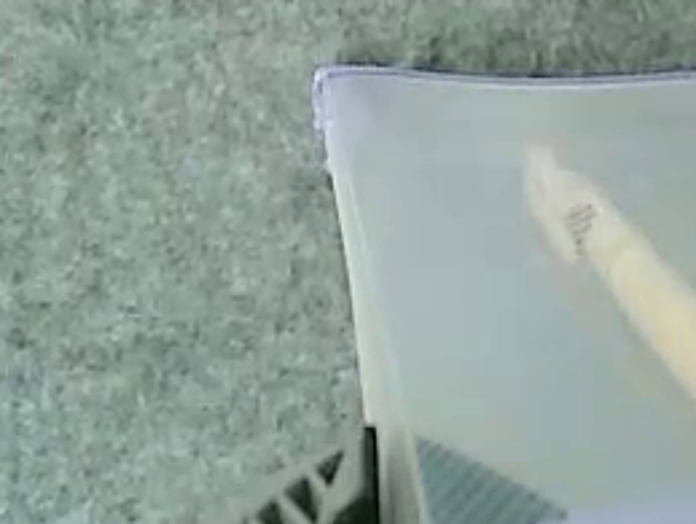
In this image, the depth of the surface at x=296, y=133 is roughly 11.2 inches.
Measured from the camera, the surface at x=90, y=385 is 11.1 inches away.
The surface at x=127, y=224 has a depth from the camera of 11.2 inches.
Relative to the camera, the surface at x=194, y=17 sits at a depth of 11.4 inches.
